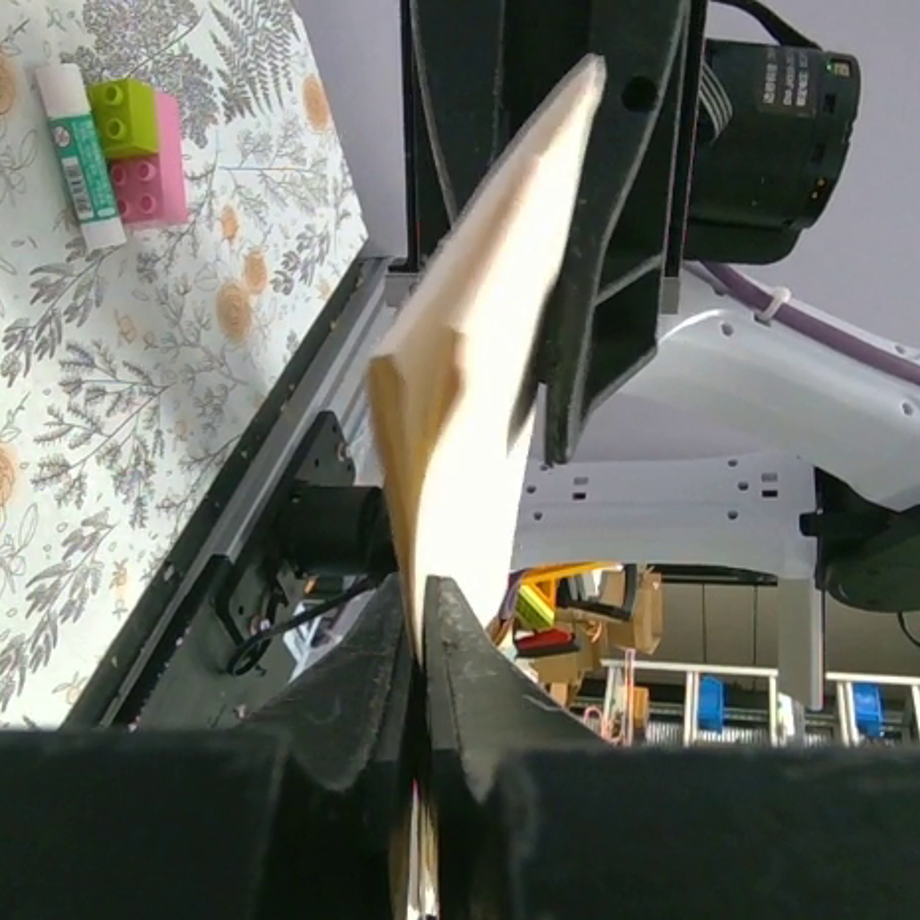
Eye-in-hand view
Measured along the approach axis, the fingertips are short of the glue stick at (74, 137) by 0.295 m.
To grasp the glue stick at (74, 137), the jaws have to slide left.
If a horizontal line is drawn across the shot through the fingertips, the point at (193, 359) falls above it.
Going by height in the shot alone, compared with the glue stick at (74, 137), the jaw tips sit lower.
